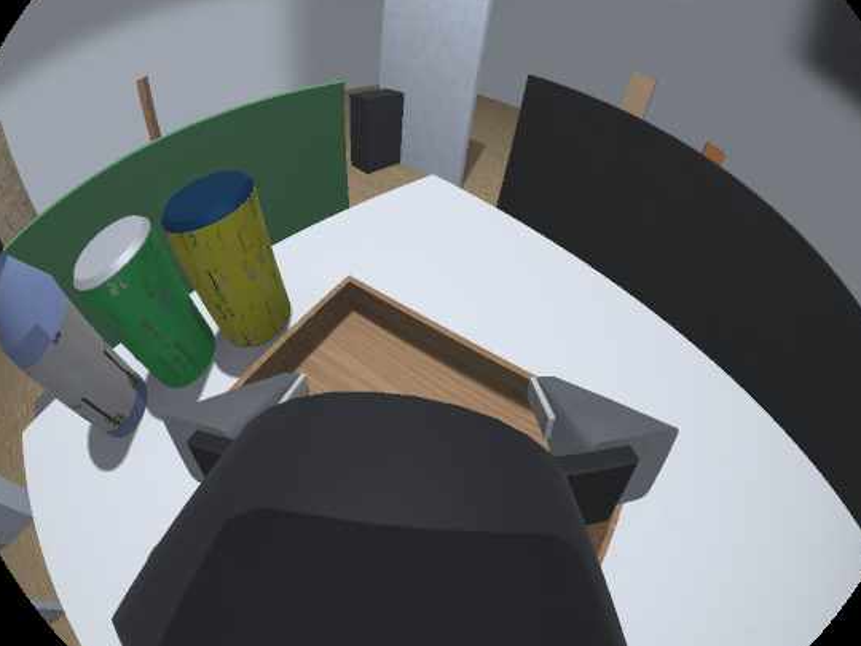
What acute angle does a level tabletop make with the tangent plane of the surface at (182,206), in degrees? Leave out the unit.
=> 0
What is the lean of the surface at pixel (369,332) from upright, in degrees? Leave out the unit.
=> 90
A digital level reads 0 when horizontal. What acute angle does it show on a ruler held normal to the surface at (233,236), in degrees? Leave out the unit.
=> 0
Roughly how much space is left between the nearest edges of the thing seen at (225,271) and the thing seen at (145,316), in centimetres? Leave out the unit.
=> 0.8
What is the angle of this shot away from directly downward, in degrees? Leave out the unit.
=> 37
